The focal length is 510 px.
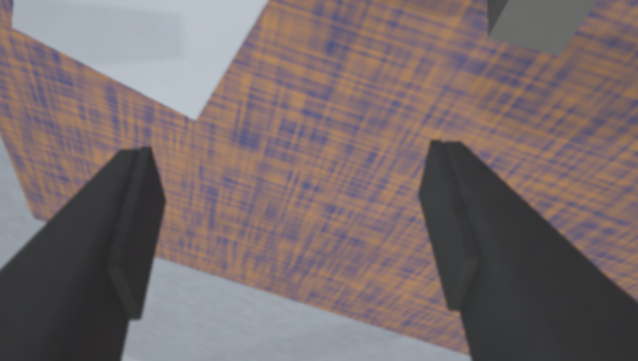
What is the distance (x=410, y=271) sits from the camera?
444 mm

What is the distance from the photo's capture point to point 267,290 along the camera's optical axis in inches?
21.21

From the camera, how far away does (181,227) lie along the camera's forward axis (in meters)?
0.468

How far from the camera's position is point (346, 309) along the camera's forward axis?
21.08 inches

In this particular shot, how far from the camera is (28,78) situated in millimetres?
338

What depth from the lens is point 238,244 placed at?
1.544 ft

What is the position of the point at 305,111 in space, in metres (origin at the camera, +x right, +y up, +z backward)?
(-0.009, 0.042, -0.310)

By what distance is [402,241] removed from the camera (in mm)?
407

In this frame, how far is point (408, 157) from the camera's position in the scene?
0.325m

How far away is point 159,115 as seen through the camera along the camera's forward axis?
1.119 ft
